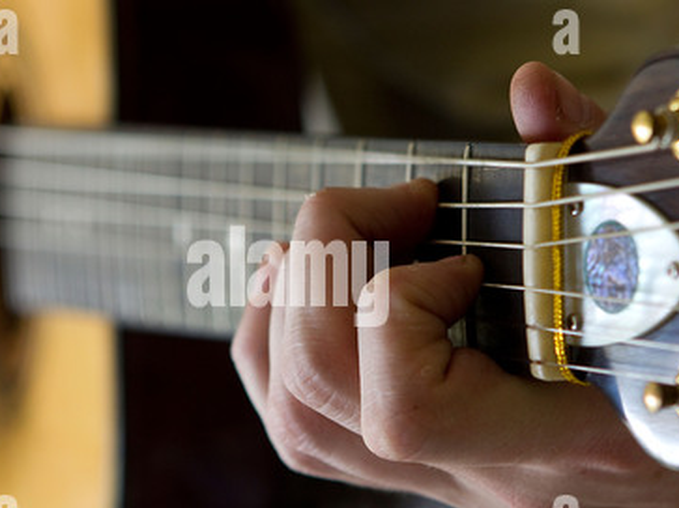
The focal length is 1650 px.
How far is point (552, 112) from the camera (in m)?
0.355
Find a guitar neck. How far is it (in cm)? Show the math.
Position in the image: (217, 198)
Endpoints: (0, 225), (520, 195)
Size in pixels = √((520 − 0)² + (225 − 195)²) = 521 px
Actual size ≈ 16.4 cm
Depth = focal length × actual size ÷ size in pixels = 1650 × 16.4 ÷ 521 = 51.9 cm
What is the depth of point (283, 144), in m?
0.436
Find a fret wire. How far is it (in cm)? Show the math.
Position in the image: (464, 200)
Endpoints: (464, 254), (466, 144)
Size in pixels = √((466 − 464)² + (254 − 144)²) = 110 px
Actual size ≈ 2.4 cm
Depth = focal length × actual size ÷ size in pixels = 1650 × 2.4 ÷ 110 = 36.0 cm
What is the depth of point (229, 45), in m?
0.578
